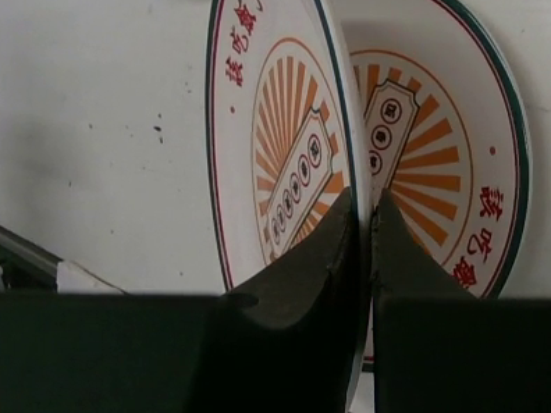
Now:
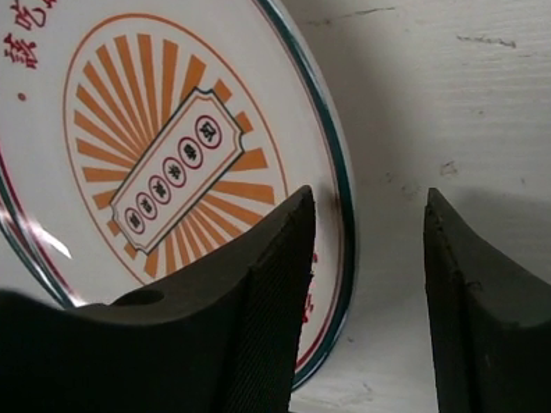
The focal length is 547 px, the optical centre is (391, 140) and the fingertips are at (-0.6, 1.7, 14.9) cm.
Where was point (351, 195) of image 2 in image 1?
[519, 247]
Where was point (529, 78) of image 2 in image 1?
out of view
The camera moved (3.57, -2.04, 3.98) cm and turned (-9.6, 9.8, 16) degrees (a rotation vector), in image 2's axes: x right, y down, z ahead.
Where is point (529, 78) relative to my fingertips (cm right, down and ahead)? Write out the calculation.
Match in image 1: out of view, so can't triangulate
Estimated depth: about 14.4 cm
Right of the camera = (x - centre x) * depth / focal length = (529 - 391) * 14.4 / 547 = 3.6 cm
Down from the camera = (y - centre y) * depth / focal length = (78 - 140) * 14.4 / 547 = -1.6 cm
From the fingertips = (right, down, depth) - fingertips = (3.6, -1.6, 14.4) - (-0.6, 1.7, 14.9) = (4.2, -3.3, -0.5) cm
Between the fingers? no
